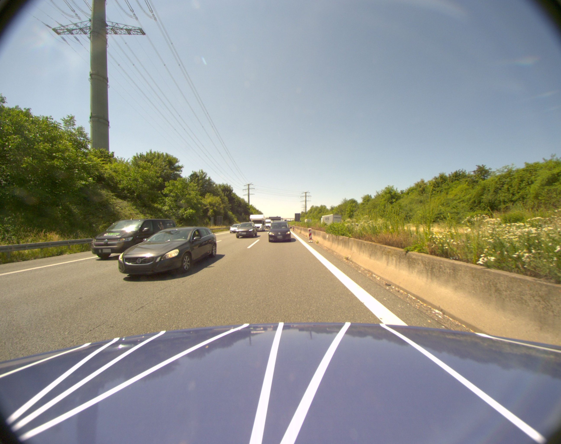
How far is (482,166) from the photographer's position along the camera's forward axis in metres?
28.7

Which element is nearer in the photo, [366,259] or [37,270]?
[366,259]

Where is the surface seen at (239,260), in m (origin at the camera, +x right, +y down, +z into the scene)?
(-1.87, 1.62, 8.71)

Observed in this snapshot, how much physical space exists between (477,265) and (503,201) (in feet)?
107

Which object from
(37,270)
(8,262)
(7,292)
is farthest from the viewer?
(8,262)

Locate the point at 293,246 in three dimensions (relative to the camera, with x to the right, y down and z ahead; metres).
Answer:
(0.78, 1.50, 13.29)

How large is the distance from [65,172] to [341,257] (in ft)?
69.4

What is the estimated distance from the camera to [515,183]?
23.4 metres

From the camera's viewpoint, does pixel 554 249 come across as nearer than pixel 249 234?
Yes

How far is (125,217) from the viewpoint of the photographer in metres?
21.9

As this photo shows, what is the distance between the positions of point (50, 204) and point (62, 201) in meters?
2.36

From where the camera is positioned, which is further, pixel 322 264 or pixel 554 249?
pixel 322 264

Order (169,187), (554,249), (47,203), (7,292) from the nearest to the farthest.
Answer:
(554,249) < (7,292) < (47,203) < (169,187)

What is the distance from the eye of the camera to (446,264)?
353 centimetres

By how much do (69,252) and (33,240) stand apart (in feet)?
8.07

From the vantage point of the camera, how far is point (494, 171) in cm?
2765

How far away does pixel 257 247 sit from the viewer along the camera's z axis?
12.9 m

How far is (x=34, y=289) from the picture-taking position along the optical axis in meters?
5.44

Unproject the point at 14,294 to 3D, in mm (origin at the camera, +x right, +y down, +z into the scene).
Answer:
(-6969, 1815, 5135)

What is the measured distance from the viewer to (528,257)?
2.65 metres

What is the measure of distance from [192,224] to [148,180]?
30.3 feet

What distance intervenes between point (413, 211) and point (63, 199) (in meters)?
48.2

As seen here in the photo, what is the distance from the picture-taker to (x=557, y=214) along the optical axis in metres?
18.9
